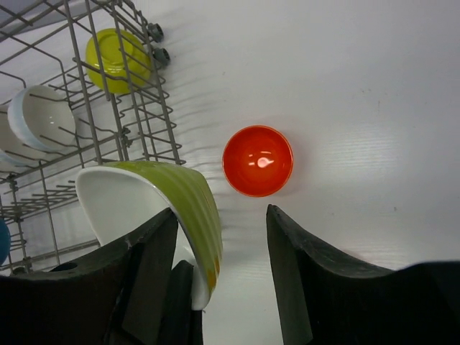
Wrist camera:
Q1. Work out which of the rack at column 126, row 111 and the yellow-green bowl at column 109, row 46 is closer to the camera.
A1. The yellow-green bowl

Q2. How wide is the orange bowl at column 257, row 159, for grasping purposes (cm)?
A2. 11.2 cm

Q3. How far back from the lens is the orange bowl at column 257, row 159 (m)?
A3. 0.479 m

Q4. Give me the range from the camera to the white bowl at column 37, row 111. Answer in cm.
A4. 49.7 cm

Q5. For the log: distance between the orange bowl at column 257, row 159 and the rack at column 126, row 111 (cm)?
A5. 28.5 cm

